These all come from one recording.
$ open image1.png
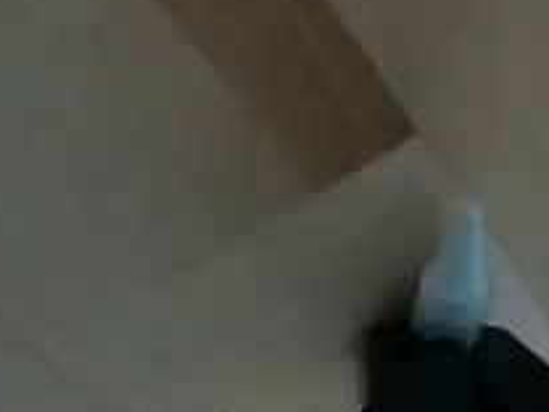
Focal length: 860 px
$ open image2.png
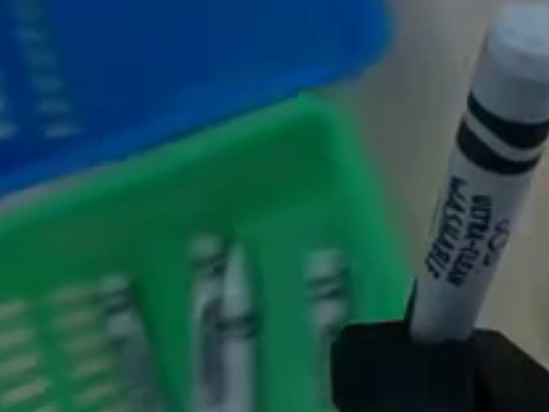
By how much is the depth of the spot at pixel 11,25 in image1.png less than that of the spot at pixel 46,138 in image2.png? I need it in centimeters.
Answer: 15.6 cm
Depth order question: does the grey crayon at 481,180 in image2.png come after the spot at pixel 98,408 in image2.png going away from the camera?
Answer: Nope
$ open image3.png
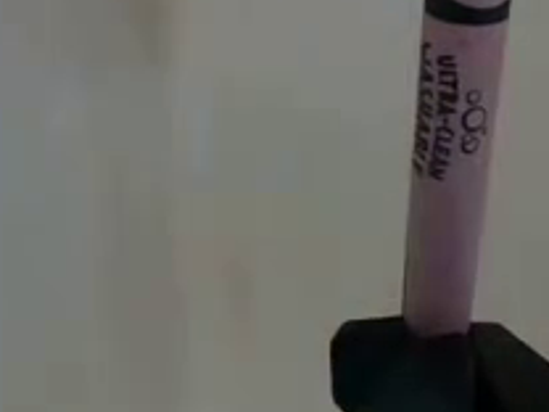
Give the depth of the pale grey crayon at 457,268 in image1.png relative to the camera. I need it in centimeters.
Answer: 10.1 cm
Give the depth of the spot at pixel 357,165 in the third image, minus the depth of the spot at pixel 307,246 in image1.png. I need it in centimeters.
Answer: 9.3 cm
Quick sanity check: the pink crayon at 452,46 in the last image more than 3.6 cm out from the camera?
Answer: Yep
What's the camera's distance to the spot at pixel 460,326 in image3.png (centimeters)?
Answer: 10.0 cm
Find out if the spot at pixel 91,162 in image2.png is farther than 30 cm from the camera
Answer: Nope
